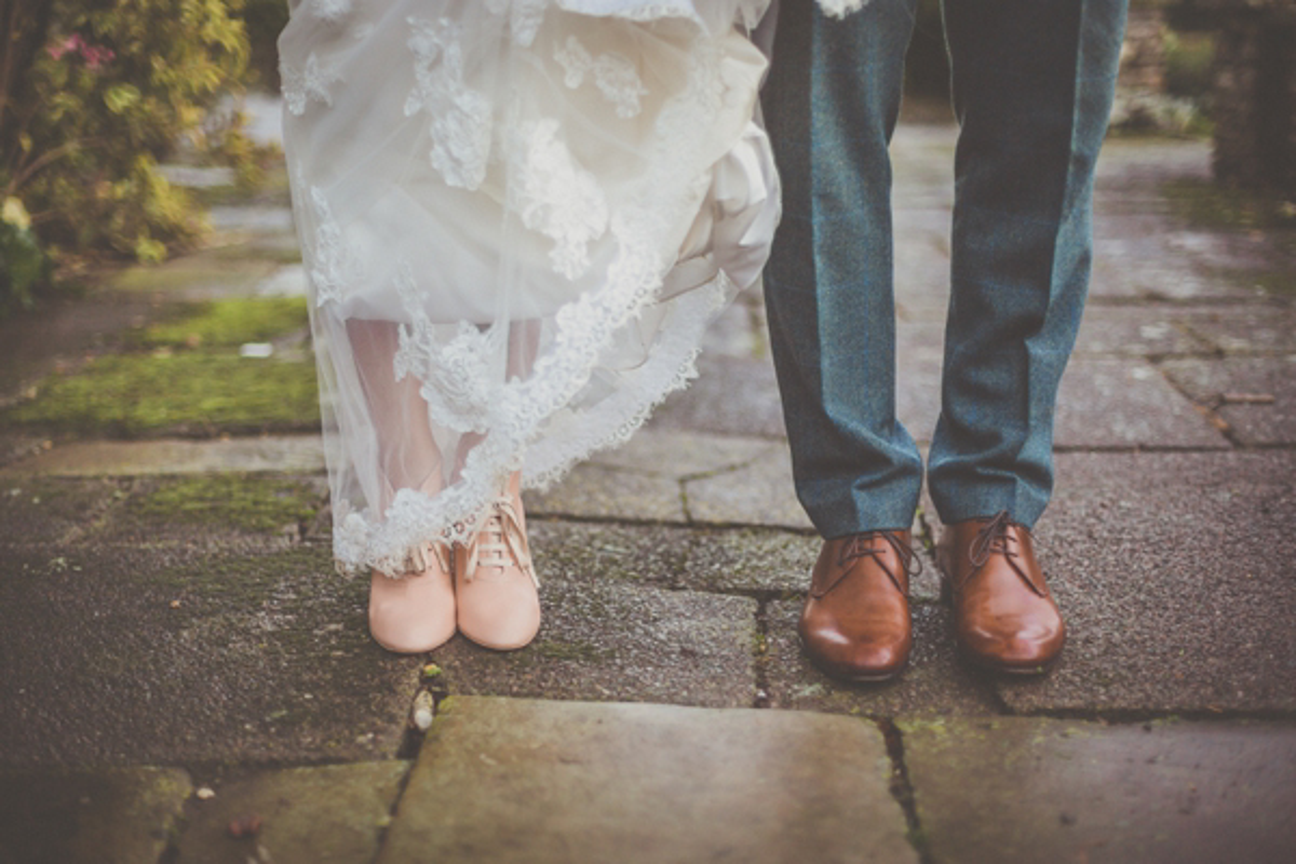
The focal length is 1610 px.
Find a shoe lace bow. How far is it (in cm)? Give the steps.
Position in the image: (880, 556)
Endpoints: (837, 562), (916, 556)
Size in pixels = √((916 - 837)² + (562 - 556)²) = 79 px
True size ≈ 8.0 cm
Distance = focal length · true size / size in pixels = 1610 · 8.0 / 79 = 163.0 cm
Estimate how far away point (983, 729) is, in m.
1.472
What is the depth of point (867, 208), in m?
1.544
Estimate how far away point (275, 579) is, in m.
1.758
